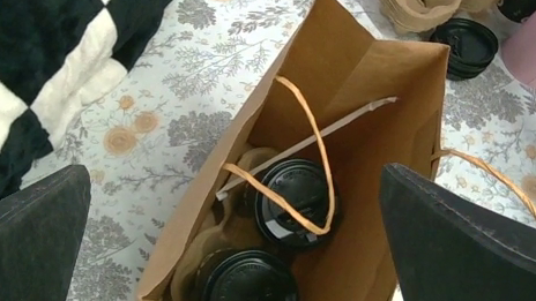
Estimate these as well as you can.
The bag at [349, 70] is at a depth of 41 cm.
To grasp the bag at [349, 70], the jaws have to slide right.
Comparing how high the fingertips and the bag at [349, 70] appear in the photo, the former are lower.
